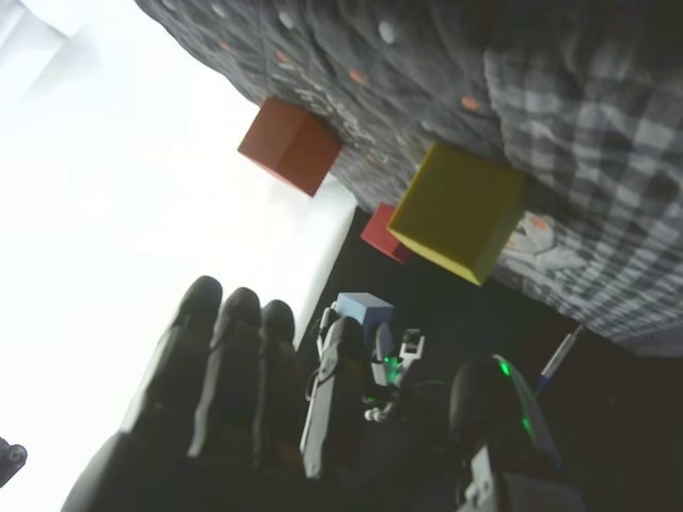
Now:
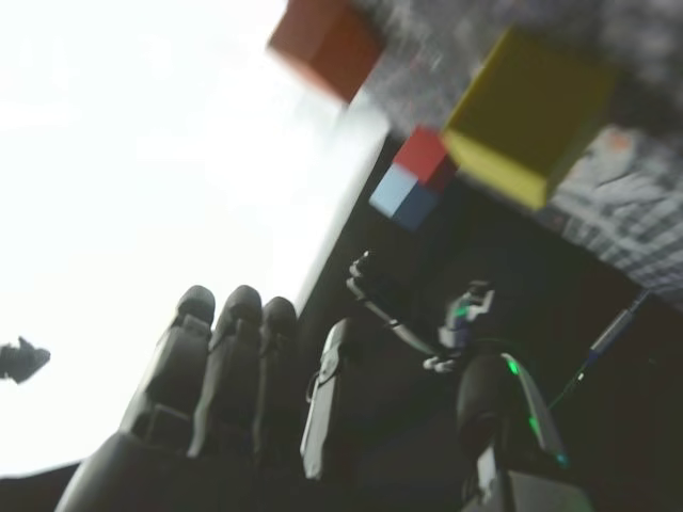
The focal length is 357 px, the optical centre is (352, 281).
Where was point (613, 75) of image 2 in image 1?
[518, 178]
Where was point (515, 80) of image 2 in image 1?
[444, 183]
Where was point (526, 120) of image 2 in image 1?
[455, 214]
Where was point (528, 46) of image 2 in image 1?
[452, 157]
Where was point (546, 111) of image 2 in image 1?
[470, 207]
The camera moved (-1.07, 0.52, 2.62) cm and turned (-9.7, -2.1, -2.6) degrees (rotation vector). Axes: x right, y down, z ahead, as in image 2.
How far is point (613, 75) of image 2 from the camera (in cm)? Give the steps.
Same point in image 1: (518, 178)
Lens distortion: too large to triangulate
Depth ≈ 13.3 cm
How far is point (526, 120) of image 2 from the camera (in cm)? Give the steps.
Same point in image 1: (455, 214)
Lens distortion: small
Without the rotation = (455, 214) rotated by (9.7, 2.1, 2.6) degrees = (479, 153)
Shift in x = 479 − 526 = -47 px
Pixels from centre = 479 − 352 = 127 px
Depth = (focal length × move right − pixels from centre × move ahead) / shift = (357 × (-1.07) − 127 × 2.62) / (-47) = (-381.99 − 332.74) / (-47) = -714.73 / (-47) = 15.2 cm
